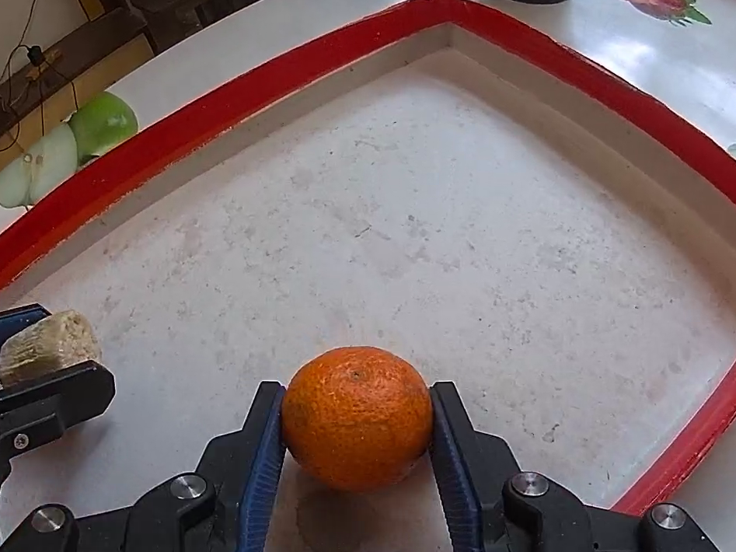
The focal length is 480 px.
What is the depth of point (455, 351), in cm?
13.8
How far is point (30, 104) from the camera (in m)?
1.264
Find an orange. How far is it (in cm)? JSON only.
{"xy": [356, 416], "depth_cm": 10.1}
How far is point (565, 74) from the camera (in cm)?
17.3
